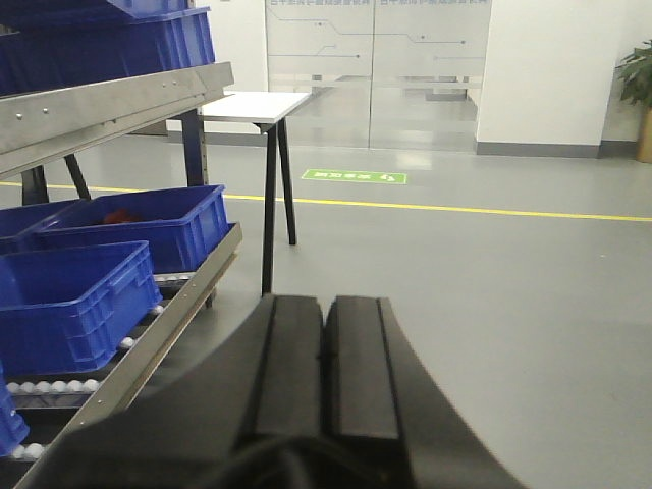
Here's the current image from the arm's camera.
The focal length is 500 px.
Q: What's the range from the camera to the spot at pixel 646,55?
a. 12.2 ft
b. 21.8 ft
c. 6.9 ft
A: a
Q: Roughly how far is the spot at pixel 65,245 from the spot at pixel 204,404 in the actual scene?
a. 5.0 ft
b. 9.5 ft
c. 2.7 ft
A: a
Q: Find the depth of the spot at pixel 618,91.
a. 23.4 ft
b. 4.0 ft
c. 7.3 ft
d. 13.0 ft
A: d
Q: Depth of the spot at pixel 112,412 from the viewer?
a. 2.2 ft
b. 1.4 ft
c. 3.4 ft
A: c
Q: How far is the spot at pixel 550,268 away from the spot at pixel 618,91?
a. 8.4 ft
b. 4.2 ft
A: a
Q: What depth does the camera see the spot at pixel 65,245 at?
a. 9.3 ft
b. 4.7 ft
A: b
Q: How far are the spot at pixel 603,286 and the spot at pixel 112,412 from each other?
a. 9.5 ft
b. 6.2 ft
A: b
Q: Report the depth value at the spot at pixel 550,268.
a. 2.6 ft
b. 11.9 ft
c. 7.2 ft
d. 4.4 ft
A: c
